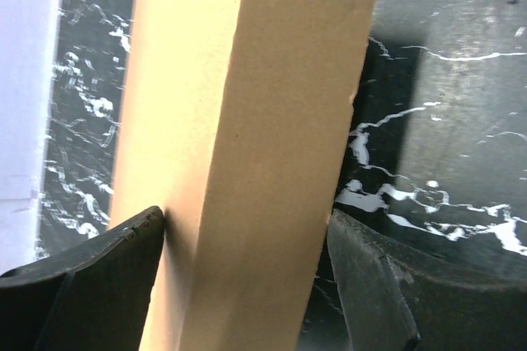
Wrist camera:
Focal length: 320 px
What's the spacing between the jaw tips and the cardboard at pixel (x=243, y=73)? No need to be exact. 7 cm
